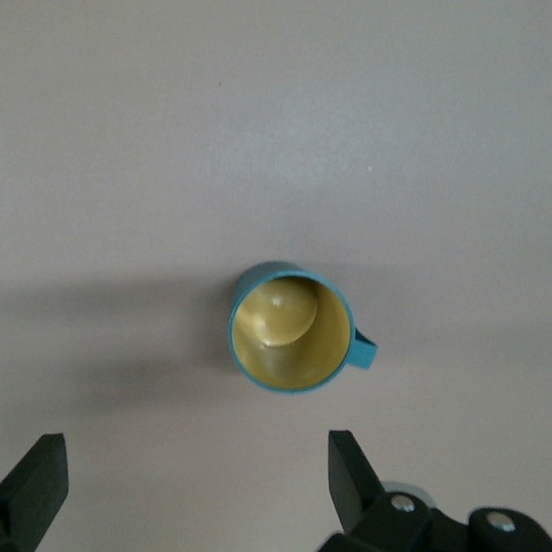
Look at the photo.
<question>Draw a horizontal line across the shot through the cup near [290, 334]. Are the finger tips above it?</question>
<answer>No.</answer>
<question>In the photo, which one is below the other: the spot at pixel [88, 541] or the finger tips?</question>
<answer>The spot at pixel [88, 541].</answer>
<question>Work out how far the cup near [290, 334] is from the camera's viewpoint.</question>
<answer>0.379 m.</answer>
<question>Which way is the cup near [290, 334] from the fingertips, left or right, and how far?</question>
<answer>0.067 m right.</answer>
